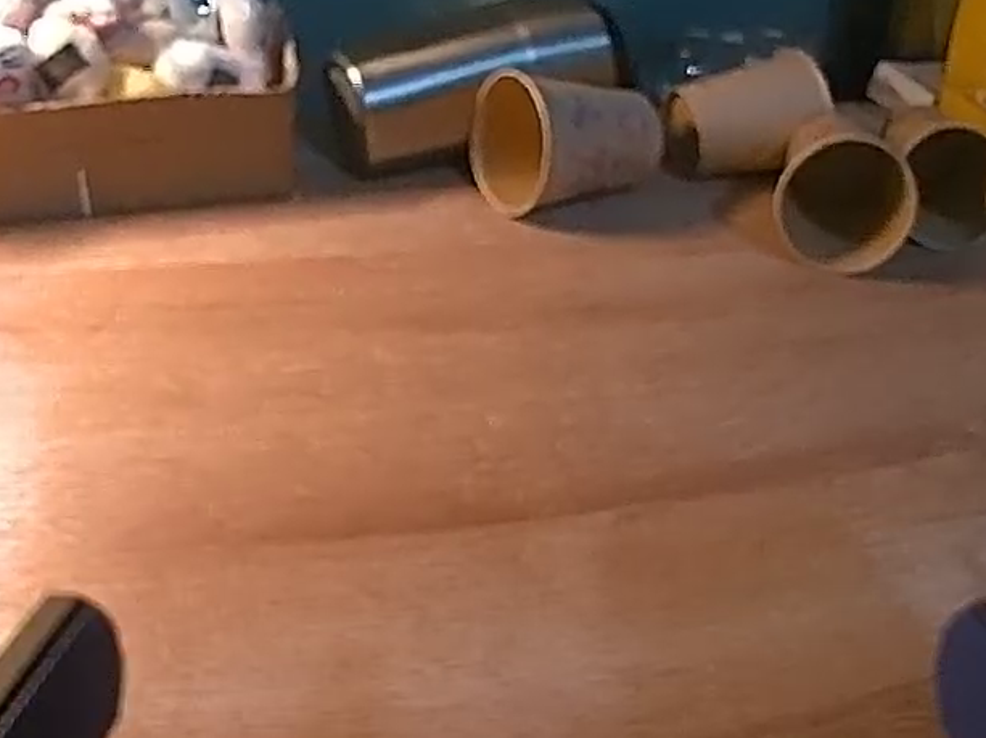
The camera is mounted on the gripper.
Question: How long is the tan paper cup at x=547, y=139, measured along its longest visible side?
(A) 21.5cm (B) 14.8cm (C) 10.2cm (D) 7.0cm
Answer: C

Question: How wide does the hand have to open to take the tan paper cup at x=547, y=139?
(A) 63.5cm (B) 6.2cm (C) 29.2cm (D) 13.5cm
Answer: B

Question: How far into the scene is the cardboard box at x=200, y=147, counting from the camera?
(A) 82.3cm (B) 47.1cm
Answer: B

